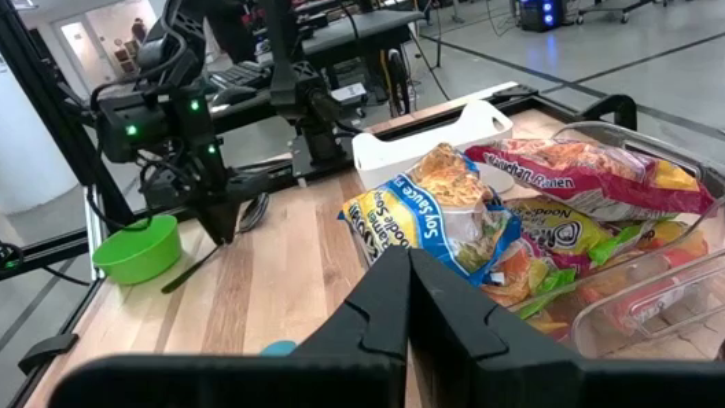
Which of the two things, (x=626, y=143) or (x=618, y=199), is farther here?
(x=626, y=143)

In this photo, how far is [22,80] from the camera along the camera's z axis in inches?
25.14

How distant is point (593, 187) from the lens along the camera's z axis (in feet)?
0.92

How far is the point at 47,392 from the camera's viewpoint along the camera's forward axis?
0.47 m

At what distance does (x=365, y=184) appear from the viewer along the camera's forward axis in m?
0.54

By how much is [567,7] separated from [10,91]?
211.81 inches

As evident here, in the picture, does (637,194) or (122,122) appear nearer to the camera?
(637,194)

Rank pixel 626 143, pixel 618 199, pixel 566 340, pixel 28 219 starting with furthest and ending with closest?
pixel 28 219 → pixel 626 143 → pixel 566 340 → pixel 618 199

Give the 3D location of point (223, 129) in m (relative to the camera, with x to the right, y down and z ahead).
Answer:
(-0.375, -0.200, 1.197)

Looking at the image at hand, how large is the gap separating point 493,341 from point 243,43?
3.60m

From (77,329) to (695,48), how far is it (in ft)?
13.17

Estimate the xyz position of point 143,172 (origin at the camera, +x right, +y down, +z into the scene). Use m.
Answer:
(-0.267, -0.039, 0.544)

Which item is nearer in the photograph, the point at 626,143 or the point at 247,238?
the point at 626,143

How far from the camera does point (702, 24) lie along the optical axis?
355.2cm

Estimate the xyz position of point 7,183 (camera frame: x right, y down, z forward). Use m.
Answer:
(-2.938, -0.173, 3.681)

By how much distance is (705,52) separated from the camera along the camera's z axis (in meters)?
3.06

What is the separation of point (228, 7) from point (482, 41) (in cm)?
298.5

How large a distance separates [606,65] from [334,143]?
11.144ft

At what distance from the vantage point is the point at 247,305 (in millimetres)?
500

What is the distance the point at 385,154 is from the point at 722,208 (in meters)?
0.41

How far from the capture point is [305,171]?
0.74m

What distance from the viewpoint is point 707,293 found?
0.34m

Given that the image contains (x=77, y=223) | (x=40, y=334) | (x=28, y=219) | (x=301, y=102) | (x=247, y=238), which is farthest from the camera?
(x=28, y=219)
